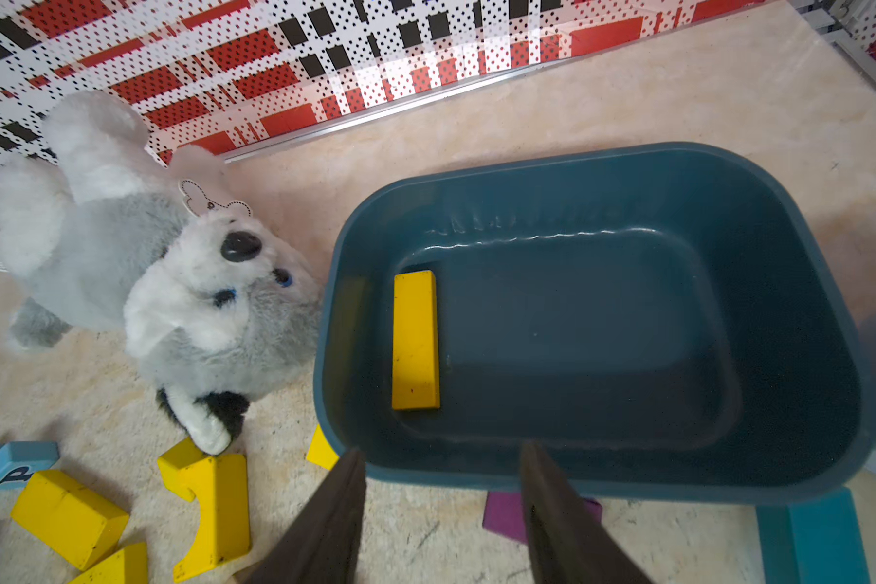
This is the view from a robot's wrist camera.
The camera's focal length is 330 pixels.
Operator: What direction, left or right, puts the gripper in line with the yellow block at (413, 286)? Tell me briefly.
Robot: Left for the yellow block at (413, 286).
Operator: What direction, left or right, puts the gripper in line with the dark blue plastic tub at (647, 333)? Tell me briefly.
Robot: Right for the dark blue plastic tub.
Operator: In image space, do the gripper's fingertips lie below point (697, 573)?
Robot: No.
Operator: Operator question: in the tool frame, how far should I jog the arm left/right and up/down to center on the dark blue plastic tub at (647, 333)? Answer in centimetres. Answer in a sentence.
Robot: It's 13.0 centimetres right and 2.8 centimetres down.
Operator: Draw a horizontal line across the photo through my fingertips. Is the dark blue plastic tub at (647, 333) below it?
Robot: No.
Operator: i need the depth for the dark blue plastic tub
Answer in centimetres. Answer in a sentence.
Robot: That's 20.5 centimetres.
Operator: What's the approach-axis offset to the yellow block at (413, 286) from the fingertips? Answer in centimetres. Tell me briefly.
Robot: Something like 15.1 centimetres.
